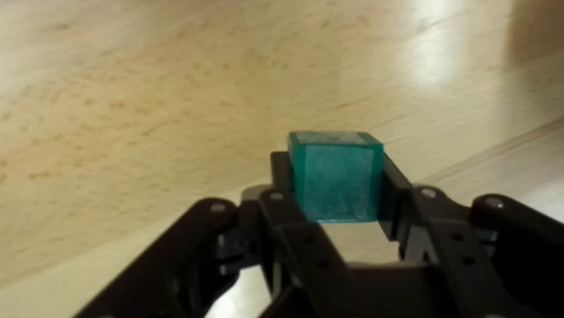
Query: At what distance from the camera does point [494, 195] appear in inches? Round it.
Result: 5 inches
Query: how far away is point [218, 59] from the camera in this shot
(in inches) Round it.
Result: 7 inches
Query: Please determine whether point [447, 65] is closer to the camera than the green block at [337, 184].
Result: No
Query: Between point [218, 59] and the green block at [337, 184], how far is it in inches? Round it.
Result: 3 inches
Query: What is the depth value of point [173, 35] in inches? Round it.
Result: 7 inches
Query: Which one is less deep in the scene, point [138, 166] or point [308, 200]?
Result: Point [308, 200]
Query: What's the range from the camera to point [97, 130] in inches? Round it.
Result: 7 inches
